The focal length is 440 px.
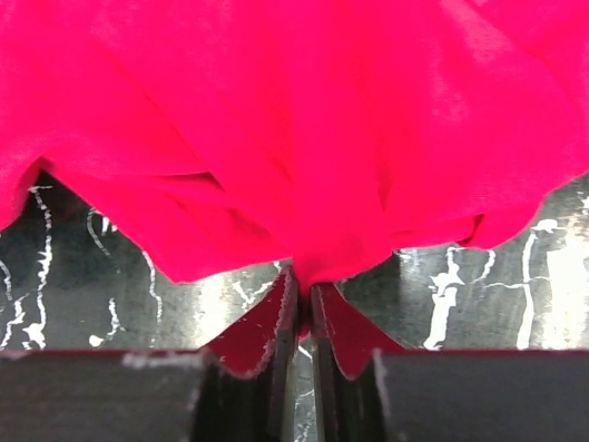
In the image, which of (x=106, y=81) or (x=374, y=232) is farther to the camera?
(x=106, y=81)

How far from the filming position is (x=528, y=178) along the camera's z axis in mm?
143

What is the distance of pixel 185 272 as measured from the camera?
0.184 meters

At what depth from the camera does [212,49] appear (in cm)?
17.0

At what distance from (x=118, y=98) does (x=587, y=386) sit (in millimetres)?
183

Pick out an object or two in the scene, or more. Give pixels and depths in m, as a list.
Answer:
- red cloth [303,170]: 0.154 m

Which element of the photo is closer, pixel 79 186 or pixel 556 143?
pixel 556 143

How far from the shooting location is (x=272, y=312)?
4.37 inches

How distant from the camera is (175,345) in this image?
0.662 ft

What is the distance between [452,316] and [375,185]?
0.235ft

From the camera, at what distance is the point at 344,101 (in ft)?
0.502

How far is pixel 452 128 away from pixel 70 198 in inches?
6.53

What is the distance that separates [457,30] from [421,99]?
0.026 metres

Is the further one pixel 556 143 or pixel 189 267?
pixel 189 267

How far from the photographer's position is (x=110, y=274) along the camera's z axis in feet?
0.663

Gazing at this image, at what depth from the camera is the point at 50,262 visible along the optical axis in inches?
8.10

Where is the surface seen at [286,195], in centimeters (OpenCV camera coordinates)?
(-0.3, -0.9, 16.2)

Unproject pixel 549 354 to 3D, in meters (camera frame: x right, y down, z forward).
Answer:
(0.020, 0.011, 0.034)
